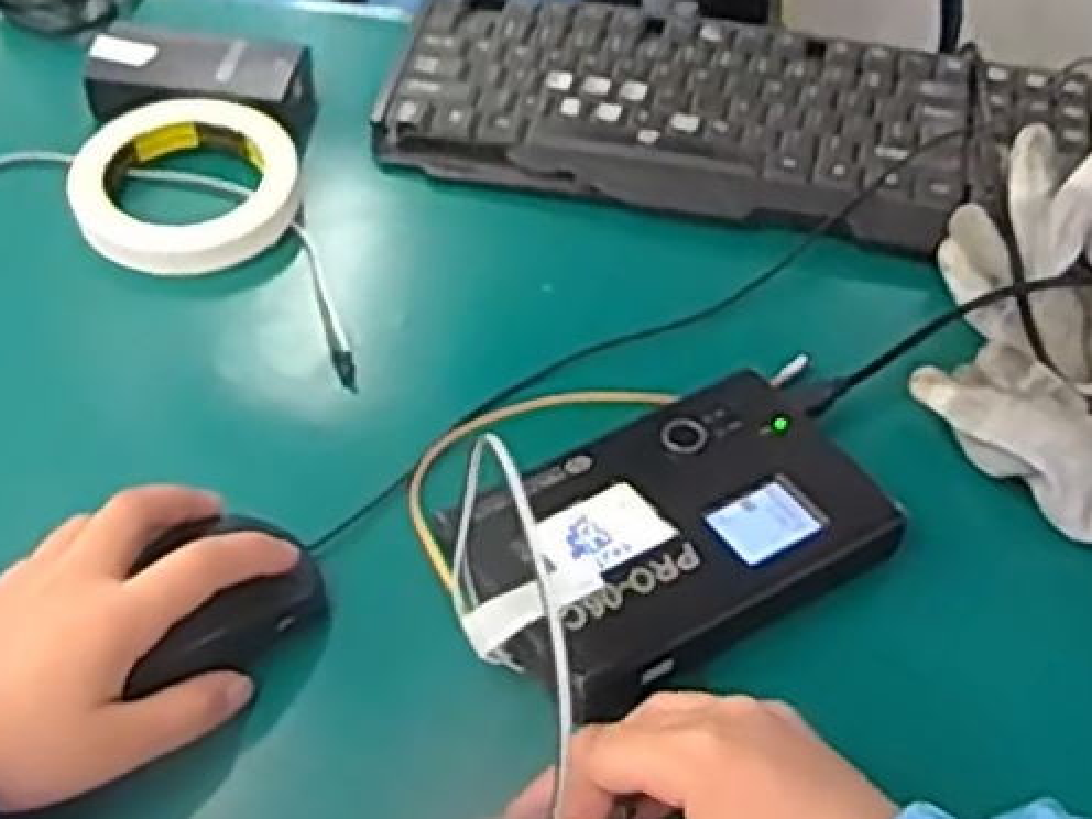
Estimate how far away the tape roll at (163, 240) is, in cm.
67.0
